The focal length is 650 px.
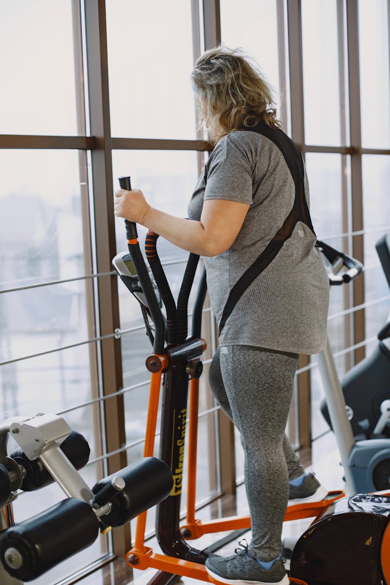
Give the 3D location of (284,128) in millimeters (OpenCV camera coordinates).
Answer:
(457, -838, 3304)

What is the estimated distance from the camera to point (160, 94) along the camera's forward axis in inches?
107

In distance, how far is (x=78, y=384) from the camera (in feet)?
7.84

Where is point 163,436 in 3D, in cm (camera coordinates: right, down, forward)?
(-10, 47, 209)

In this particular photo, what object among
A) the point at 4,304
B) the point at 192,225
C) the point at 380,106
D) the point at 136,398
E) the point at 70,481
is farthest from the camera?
the point at 380,106

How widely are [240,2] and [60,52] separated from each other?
124cm

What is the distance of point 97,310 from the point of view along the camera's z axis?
2455mm

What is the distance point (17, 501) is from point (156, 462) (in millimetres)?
1023

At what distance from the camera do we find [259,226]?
1777mm

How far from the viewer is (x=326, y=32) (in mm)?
3820

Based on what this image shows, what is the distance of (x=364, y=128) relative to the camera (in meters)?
4.22

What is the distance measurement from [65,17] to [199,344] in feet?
4.08

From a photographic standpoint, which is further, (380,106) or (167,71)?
(380,106)

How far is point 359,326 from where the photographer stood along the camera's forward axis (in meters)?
4.20

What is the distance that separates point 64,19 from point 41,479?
163cm

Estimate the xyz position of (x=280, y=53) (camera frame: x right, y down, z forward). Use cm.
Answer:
(45, -125, 338)

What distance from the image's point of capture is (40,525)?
3.71 feet

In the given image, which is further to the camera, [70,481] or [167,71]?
[167,71]

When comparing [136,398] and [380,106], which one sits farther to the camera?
[380,106]

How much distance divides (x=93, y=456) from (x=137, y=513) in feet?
3.99

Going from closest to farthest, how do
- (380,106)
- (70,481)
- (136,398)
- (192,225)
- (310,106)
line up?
(70,481) → (192,225) → (136,398) → (310,106) → (380,106)

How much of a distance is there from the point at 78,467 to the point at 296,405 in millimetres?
2257

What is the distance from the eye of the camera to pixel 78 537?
1157 mm
